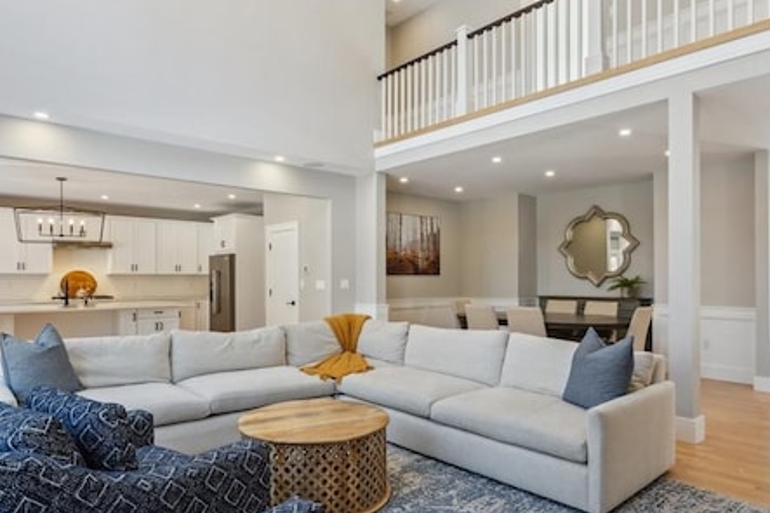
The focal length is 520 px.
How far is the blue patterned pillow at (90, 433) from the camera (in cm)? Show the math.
Opposite edges: (23, 404), (152, 437)
True size ≈ 45.5 cm
Size in the image = √((152 − 23)² + (437 − 404)²) = 133 px
Depth = focal length × true size / size in the image = 520 × 45.5 / 133 = 177.9 cm
